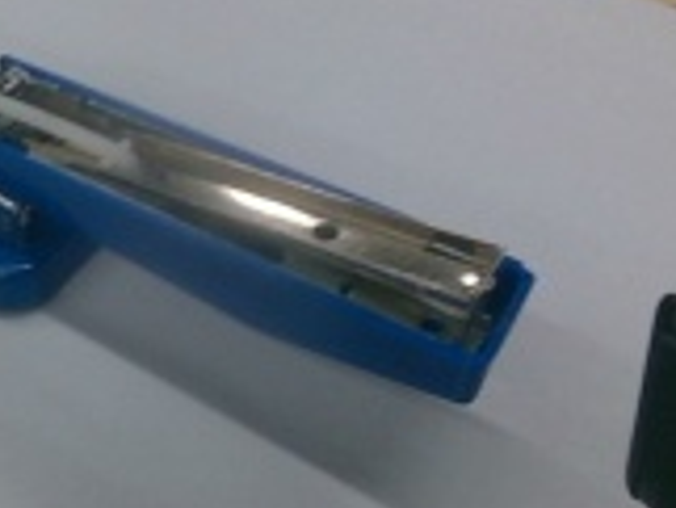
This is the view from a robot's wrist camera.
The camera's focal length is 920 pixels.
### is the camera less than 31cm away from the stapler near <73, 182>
Yes.

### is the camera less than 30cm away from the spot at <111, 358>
Yes.

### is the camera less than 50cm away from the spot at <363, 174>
Yes.

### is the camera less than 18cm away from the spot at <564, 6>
No.

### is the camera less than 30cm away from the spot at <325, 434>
Yes.

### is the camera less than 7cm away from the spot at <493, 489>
No.

